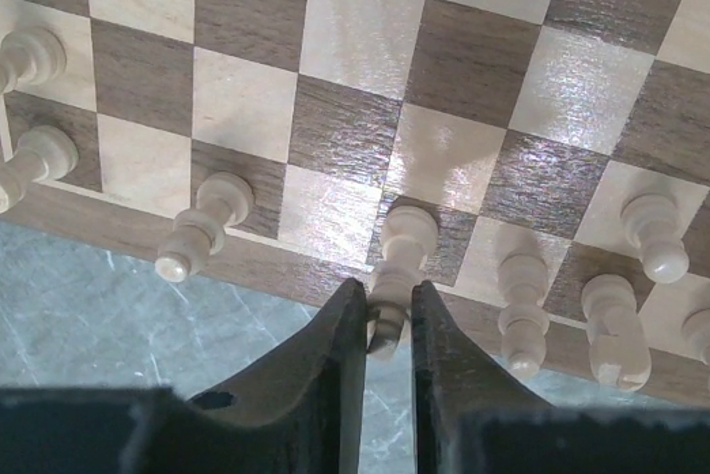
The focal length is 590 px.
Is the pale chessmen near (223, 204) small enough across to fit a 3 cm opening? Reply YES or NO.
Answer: YES.
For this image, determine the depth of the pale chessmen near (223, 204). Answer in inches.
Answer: 7.0 in.
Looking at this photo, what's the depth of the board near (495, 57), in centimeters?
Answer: 15.7 cm.
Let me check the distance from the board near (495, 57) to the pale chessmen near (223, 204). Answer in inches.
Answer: 3.6 in.
